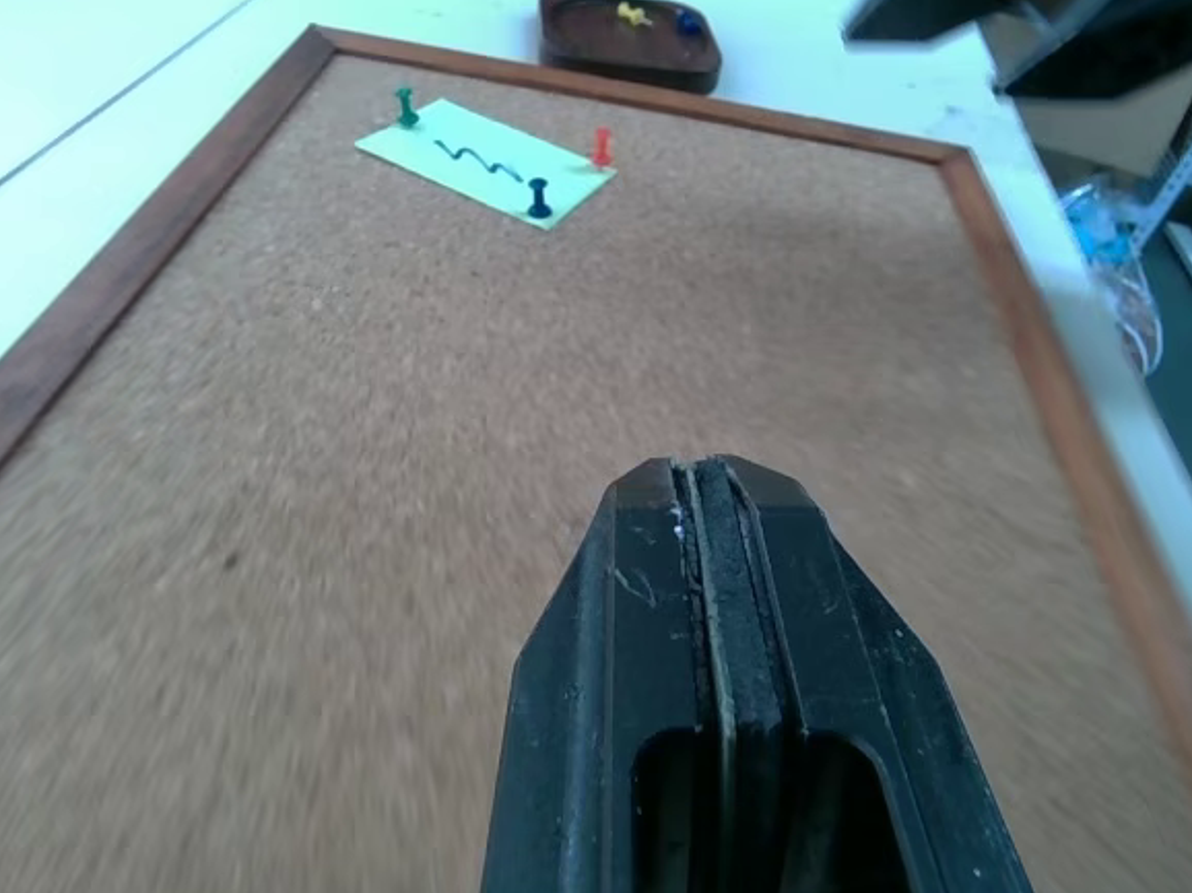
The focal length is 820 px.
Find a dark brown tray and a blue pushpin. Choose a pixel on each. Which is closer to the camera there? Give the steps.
Dark brown tray: at (584, 36), depth ≈ 39.7 cm
Blue pushpin: at (539, 211), depth ≈ 28.0 cm
Depths: 28.0 < 39.7
Answer: blue pushpin
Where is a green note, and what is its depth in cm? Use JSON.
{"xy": [520, 159], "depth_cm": 30.5}
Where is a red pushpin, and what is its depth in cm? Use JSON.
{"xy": [603, 159], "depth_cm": 30.9}
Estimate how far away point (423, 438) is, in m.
0.205
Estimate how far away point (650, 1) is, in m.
0.444
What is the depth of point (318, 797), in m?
0.143
